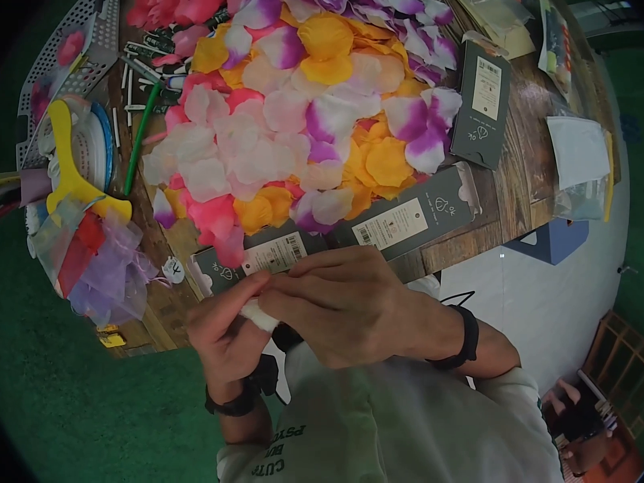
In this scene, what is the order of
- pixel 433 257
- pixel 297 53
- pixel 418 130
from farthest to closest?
pixel 433 257, pixel 418 130, pixel 297 53

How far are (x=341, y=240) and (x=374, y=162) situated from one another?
8.4 cm

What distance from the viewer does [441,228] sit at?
0.797ft

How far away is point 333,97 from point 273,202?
114 mm

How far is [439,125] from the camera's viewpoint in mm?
205

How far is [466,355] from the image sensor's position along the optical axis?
18.7 centimetres

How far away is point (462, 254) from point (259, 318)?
0.242m

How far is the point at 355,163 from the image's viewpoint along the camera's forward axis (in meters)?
0.223

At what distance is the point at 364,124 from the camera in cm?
21.1

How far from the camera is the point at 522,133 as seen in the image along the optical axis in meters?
0.213

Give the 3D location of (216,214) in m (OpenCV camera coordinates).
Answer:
(-0.104, -0.026, 0.227)

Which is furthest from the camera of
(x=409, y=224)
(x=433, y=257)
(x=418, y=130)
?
(x=433, y=257)

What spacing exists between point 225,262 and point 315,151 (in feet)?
0.470

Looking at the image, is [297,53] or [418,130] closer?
[297,53]

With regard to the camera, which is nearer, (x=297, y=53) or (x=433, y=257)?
(x=297, y=53)

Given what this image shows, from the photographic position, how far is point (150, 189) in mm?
254

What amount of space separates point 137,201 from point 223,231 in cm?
15.7

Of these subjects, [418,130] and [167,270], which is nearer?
[418,130]

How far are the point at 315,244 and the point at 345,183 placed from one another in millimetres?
69

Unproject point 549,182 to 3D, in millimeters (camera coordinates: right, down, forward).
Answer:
(314, -87, 229)

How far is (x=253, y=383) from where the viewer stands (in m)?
0.249

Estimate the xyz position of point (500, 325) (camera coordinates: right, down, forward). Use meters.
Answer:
(1.099, 0.517, 1.175)

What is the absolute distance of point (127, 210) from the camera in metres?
0.252
